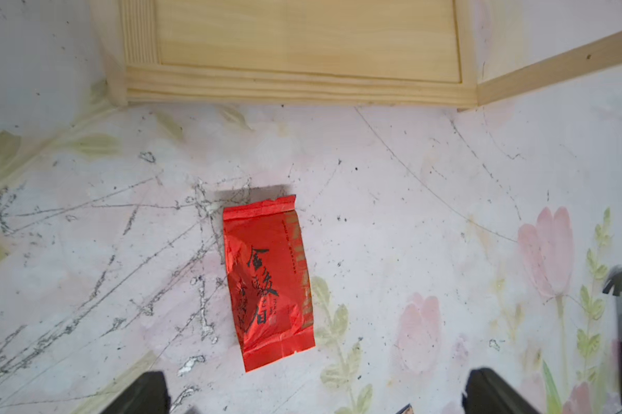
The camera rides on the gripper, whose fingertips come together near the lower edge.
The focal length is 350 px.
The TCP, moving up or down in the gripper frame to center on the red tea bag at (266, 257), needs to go 0.054 m down.
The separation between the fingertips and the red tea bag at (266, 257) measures 0.143 m.
